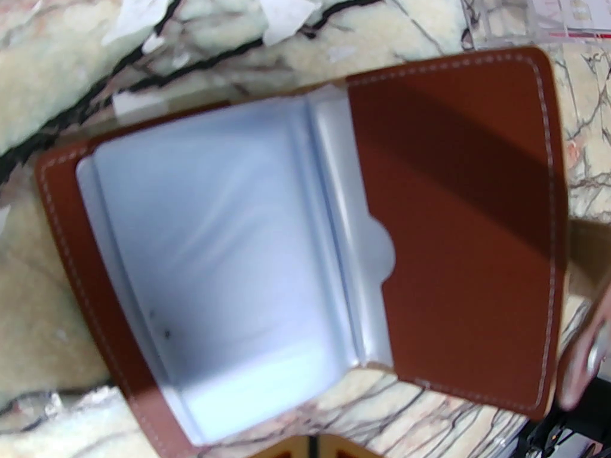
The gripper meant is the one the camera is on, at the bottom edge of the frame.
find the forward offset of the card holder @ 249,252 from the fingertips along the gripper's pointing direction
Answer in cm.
3.7
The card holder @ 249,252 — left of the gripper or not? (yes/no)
yes
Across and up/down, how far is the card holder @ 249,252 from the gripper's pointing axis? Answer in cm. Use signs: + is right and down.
-1.1, -3.3
